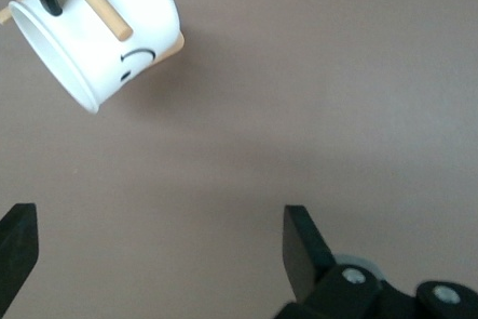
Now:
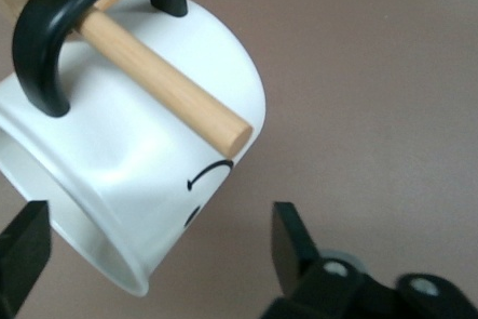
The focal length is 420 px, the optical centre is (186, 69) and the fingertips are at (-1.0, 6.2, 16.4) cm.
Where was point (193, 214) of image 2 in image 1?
[127, 74]
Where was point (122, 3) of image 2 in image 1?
out of view
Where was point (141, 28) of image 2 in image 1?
out of view
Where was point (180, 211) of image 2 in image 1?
[119, 70]
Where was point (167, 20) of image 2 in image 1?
out of view
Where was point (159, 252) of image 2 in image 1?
[106, 90]
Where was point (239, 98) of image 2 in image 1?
[154, 16]
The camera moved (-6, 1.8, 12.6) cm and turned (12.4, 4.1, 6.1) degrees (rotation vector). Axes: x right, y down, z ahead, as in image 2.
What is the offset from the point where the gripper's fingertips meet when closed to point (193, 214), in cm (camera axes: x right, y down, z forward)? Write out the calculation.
Match in image 1: (127, 74)
Lens distortion: small
Corrected for the turn = (127, 74) rotated by (-12.4, -4.1, -6.1) degrees = (100, 175)
Disparity in x = 100 - 193 = -93 px
Pixels from centre = 100 - 186 = -86 px
Depth = (focal length * move right - pixels from centre * move ahead) / disparity = (420 * (-6) - (-86) * 12.6) / (-93) = (-2520 - (-1083.6)) / (-93) = -1436.4 / (-93) = 15.4 cm
Right of the camera = (x - centre x) * depth / focal length = (193 - 186) * 15.4 / 420 = 0.3 cm
Down from the camera = (y - centre y) * depth / focal length = (214 - 69) * 15.4 / 420 = 5.3 cm
Offset = (right, down, depth) - fingertips = (0.3, 5.3, 15.4) - (-1.0, 6.2, 16.4) = (1.3, -0.9, -1.0) cm
Between the fingers? yes
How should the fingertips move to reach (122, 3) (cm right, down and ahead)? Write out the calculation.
Match in image 1: out of view, so can't triangulate
Estimated depth ≈ 16.4 cm
Right of the camera = (x - centre x) * depth / focal length = (122 - 186) * 16.4 / 420 = -2.5 cm
Down from the camera = (y - centre y) * depth / focal length = (3 - 69) * 16.4 / 420 = -2.6 cm
Offset = (right, down, depth) - fingertips = (-2.5, -2.6, 16.4) - (-1.0, 6.2, 16.4) = (-1.5, -8.8, 0.0) cm
Between the fingers? no
